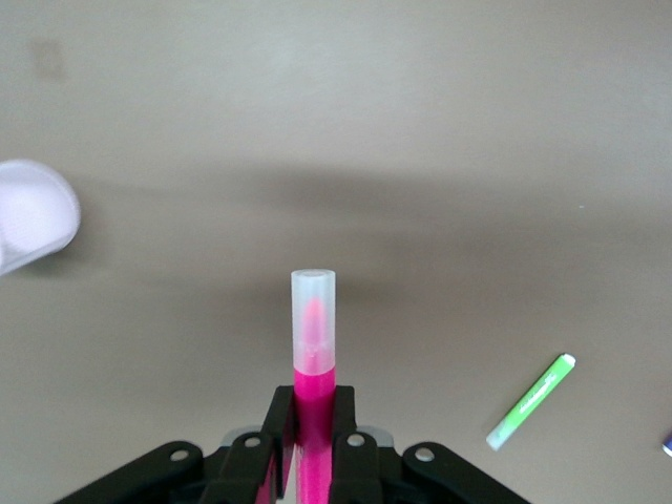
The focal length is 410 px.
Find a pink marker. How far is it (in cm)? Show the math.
Pixel: (313, 286)
Edges: (294, 387), (334, 386)
Span in pixels = sqrt((334 - 294)**2 + (387 - 386)**2) = 40 px
Actual span ~ 1.4 cm
Depth = focal length * actual span / span in pixels = 410 * 1.4 / 40 = 14.3 cm
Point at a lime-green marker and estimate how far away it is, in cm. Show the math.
Pixel: (563, 364)
Edges: (489, 444), (571, 356)
Span in pixels = sqrt((571 - 489)**2 + (444 - 356)**2) = 120 px
Actual span ~ 13.3 cm
Depth = focal length * actual span / span in pixels = 410 * 13.3 / 120 = 45.4 cm
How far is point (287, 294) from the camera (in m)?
0.390
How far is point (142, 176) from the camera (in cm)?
35.0
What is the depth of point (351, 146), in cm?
34.5
